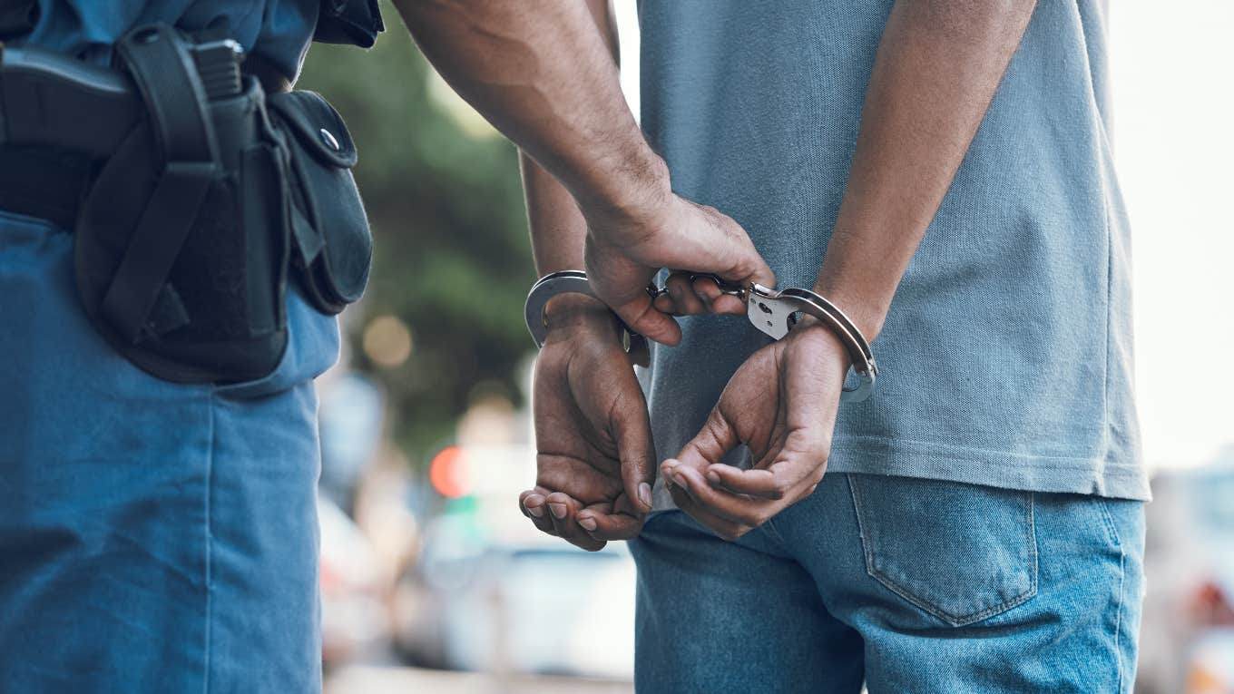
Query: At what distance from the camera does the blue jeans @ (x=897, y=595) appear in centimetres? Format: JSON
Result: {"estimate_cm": 130}
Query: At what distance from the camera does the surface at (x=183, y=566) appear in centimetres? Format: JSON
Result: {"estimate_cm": 113}
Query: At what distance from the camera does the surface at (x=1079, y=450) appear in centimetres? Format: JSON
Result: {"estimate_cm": 129}
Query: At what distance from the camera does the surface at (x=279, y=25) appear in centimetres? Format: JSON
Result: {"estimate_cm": 121}
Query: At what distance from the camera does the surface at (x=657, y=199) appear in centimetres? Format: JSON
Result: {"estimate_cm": 129}
